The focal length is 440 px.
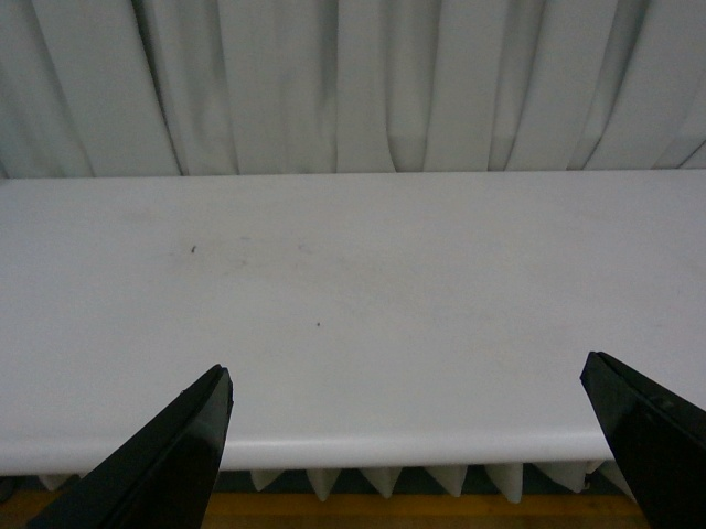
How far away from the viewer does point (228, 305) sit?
47.4cm

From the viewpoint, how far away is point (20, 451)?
339mm

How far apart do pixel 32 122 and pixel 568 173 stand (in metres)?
0.81

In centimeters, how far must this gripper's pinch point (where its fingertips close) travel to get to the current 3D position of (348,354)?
32.3

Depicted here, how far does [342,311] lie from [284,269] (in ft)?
0.34

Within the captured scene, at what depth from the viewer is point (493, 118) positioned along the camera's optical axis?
0.63m

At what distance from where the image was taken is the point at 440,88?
60.1 cm

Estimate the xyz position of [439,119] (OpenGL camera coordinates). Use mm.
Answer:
(123, 216, -628)

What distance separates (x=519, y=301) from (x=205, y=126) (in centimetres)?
48.6

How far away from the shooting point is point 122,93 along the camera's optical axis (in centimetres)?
59.5

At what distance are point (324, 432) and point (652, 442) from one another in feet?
0.98

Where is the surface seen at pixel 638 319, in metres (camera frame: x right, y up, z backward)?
(0.290, -0.050, -0.444)

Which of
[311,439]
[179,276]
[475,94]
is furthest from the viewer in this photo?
[475,94]

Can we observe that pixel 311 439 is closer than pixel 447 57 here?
Yes

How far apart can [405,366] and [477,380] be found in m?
0.07

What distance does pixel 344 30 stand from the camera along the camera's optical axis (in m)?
0.55

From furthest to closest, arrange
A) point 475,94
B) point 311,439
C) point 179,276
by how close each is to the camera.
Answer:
point 475,94 > point 179,276 > point 311,439

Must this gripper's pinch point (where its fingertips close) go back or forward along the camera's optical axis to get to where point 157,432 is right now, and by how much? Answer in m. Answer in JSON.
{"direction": "back", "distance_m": 0.024}

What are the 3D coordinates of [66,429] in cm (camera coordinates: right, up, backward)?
(-23.5, -13.1, -35.6)

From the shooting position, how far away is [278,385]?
15.48 inches

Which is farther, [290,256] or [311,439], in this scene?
[290,256]

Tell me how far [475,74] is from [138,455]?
2.063 feet

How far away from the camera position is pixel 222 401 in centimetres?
9.4

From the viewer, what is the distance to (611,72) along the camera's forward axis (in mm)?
605

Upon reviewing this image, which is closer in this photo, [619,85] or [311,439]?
[311,439]

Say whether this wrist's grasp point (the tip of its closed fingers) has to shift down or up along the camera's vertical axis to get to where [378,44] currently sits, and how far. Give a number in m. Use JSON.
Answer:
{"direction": "up", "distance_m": 0.312}

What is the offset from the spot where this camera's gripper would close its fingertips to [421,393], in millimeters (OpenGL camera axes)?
(51, -84, -277)
